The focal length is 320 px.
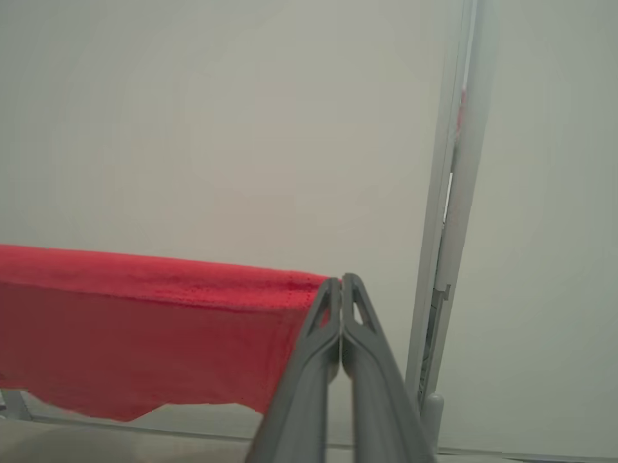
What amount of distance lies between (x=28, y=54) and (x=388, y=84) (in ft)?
1.71

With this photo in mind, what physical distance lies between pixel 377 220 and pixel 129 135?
1.254 ft

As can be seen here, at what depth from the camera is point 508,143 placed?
436 mm

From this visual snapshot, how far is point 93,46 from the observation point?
1.555 feet

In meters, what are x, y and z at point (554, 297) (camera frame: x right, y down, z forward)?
(0.387, 0.103, 0.458)

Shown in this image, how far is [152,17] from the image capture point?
0.45 metres

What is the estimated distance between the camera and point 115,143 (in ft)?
1.66

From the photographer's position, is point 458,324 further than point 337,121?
Yes

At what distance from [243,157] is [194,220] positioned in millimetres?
125

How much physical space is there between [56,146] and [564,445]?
1.04 meters

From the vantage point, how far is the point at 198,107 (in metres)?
0.46

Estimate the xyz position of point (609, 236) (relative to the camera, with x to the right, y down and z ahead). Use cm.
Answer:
(44.8, 0.6, 42.8)

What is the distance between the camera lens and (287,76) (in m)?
0.45

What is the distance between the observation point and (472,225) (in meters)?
0.47

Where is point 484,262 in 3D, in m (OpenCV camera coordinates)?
(0.272, 0.048, 0.469)

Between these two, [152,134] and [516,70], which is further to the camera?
[152,134]

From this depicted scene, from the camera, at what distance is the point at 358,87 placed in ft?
1.46

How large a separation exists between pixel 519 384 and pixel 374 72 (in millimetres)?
563

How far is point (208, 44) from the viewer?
1.480ft

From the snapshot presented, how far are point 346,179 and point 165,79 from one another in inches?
10.95
